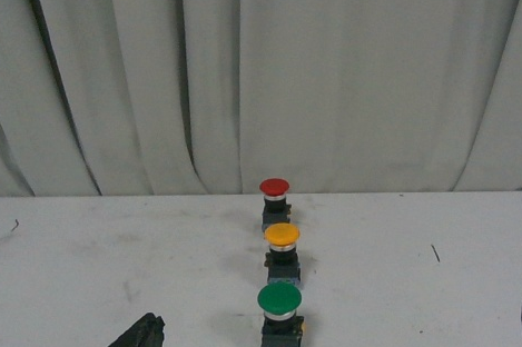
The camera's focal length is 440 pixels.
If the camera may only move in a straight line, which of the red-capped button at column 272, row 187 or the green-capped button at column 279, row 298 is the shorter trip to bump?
The green-capped button
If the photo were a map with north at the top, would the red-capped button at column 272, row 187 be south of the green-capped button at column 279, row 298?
No
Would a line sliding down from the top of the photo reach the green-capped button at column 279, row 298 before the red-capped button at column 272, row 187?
No
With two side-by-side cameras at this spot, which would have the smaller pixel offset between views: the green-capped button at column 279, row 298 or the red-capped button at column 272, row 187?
The red-capped button
